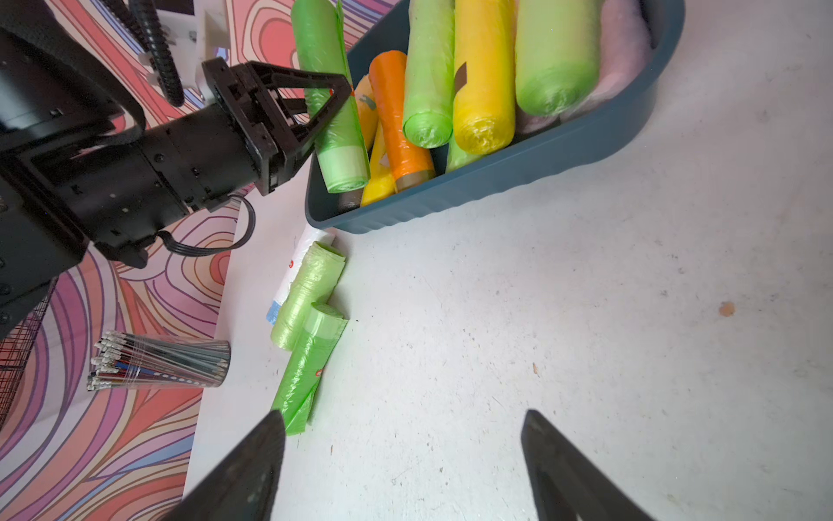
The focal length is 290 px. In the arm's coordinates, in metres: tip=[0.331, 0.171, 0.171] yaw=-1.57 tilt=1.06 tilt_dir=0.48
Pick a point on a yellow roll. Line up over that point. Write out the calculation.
Yellow roll: pixel (484, 51)
Going straight down, the gripper lands at: (547, 413)
Gap right in the picture ≈ 0.025 m (measured in the arm's xy plane; from this camera angle, the point appears left of the landing spot)
Gap up in the picture ≈ 0.231 m
Picture right, in the arm's axes = (cos(yaw), sin(yaw)) = (cos(-1.57), sin(-1.57)) = (0.001, -1.000)
Picture up, in the arm's axes = (-sin(yaw), cos(yaw)) = (1.000, 0.001)
Move = gap right × picture right + gap up × picture up = 0.025 × (0.001, -1.000) + 0.231 × (1.000, 0.001) = (0.231, -0.025) m
Target = tip + move = (0.331, 0.171) + (0.231, -0.025) = (0.562, 0.146) m
Distance to move = √(0.231² + (-0.025)²) = 0.232 m
Lined up already (within 0.02 m)? 0.232 ≥ 0.02, so no
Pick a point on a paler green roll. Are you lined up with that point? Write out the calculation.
Paler green roll: pixel (316, 18)
Going straight down, the gripper lands at: (547, 413)
Gap right in the picture ≈ -0.082 m
Gap up in the picture ≈ 0.279 m
Picture right, in the arm's axes = (cos(yaw), sin(yaw)) = (cos(-1.57), sin(-1.57)) = (0.001, -1.000)
Picture up, in the arm's axes = (-sin(yaw), cos(yaw)) = (1.000, 0.001)
Move = gap right × picture right + gap up × picture up = -0.082 × (0.001, -1.000) + 0.279 × (1.000, 0.001) = (0.279, 0.082) m
Target = tip + move = (0.331, 0.171) + (0.279, 0.082) = (0.610, 0.253) m
Distance to move = √(0.279² + 0.082²) = 0.291 m
Lined up (within 0.02 m)? 0.291 ≥ 0.02, so no
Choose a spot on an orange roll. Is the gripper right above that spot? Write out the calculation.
Orange roll: pixel (412, 165)
Going straight down, the gripper lands at: (547, 413)
Gap right in the picture ≈ -0.073 m
Gap up in the picture ≈ 0.207 m
Picture right, in the arm's axes = (cos(yaw), sin(yaw)) = (cos(-1.57), sin(-1.57)) = (0.001, -1.000)
Picture up, in the arm's axes = (-sin(yaw), cos(yaw)) = (1.000, 0.001)
Move = gap right × picture right + gap up × picture up = -0.073 × (0.001, -1.000) + 0.207 × (1.000, 0.001) = (0.207, 0.073) m
Target = tip + move = (0.331, 0.171) + (0.207, 0.073) = (0.538, 0.244) m
Distance to move = √(0.207² + 0.073²) = 0.219 m
Lined up (within 0.02 m)? 0.219 ≥ 0.02, so no
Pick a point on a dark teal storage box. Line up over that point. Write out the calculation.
Dark teal storage box: pixel (585, 140)
Going straight down, the gripper lands at: (547, 413)
Gap right in the picture ≈ 0.067 m
Gap up in the picture ≈ 0.149 m
Picture right, in the arm's axes = (cos(yaw), sin(yaw)) = (cos(-1.57), sin(-1.57)) = (0.001, -1.000)
Picture up, in the arm's axes = (-sin(yaw), cos(yaw)) = (1.000, 0.001)
Move = gap right × picture right + gap up × picture up = 0.067 × (0.001, -1.000) + 0.149 × (1.000, 0.001) = (0.149, -0.067) m
Target = tip + move = (0.331, 0.171) + (0.149, -0.067) = (0.480, 0.104) m
Distance to move = √(0.149² + (-0.067)²) = 0.163 m
Lined up already (within 0.02 m)? 0.163 ≥ 0.02, so no
